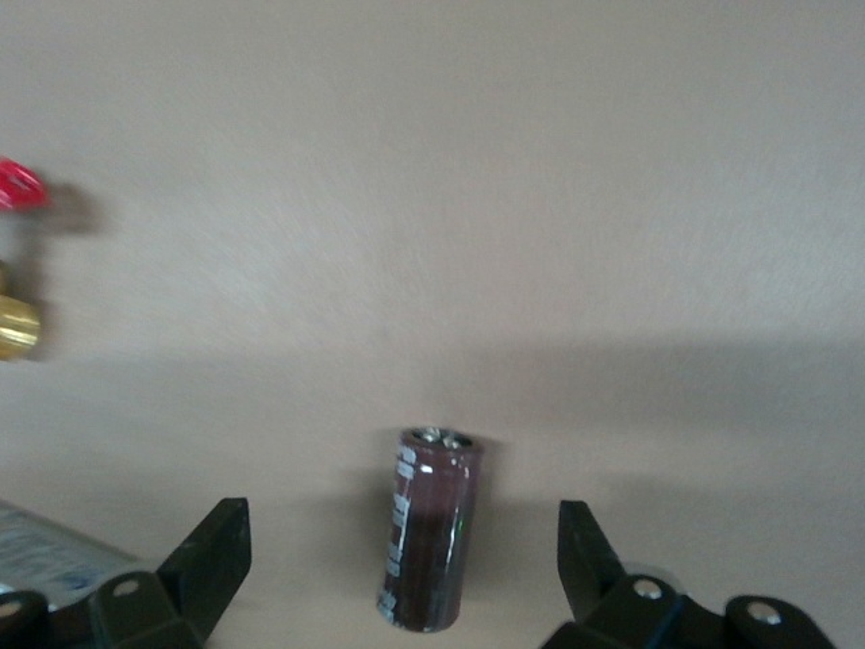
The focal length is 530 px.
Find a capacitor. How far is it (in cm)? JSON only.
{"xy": [433, 532], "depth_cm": 17.1}
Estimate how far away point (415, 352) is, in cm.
19.7
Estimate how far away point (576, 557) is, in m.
0.129
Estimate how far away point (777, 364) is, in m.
0.185
